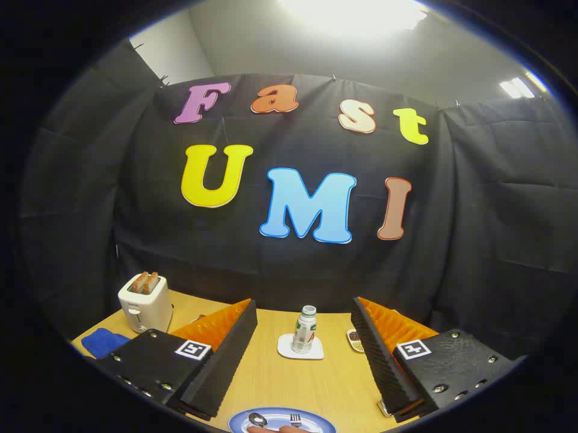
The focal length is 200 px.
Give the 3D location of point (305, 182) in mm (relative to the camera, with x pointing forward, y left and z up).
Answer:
(536, -44, 108)

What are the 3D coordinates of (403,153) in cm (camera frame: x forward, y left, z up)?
(52.9, -36.0, 23.9)

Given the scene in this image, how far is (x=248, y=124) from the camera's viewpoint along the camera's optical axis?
55.0 cm

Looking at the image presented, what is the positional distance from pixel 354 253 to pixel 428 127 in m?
0.596

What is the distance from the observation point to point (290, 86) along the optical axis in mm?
529

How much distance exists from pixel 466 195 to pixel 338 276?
0.562 metres

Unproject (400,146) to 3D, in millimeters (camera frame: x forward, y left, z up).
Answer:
(529, -351, 267)

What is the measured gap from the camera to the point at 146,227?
1.795ft

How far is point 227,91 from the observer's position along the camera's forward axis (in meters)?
0.534

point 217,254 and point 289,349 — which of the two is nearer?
point 289,349

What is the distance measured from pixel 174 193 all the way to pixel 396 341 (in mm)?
646

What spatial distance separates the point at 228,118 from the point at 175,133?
20.6 centimetres

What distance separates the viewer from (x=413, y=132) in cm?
52.3

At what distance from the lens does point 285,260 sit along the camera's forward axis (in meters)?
0.533

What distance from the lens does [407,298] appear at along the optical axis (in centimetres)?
52.4

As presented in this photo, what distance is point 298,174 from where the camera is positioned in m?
0.535

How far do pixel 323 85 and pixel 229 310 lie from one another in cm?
73.8

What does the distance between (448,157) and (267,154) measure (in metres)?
0.632

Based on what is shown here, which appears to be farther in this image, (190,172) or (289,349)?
(190,172)

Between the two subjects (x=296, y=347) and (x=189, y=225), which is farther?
(x=189, y=225)

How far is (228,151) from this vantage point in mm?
537
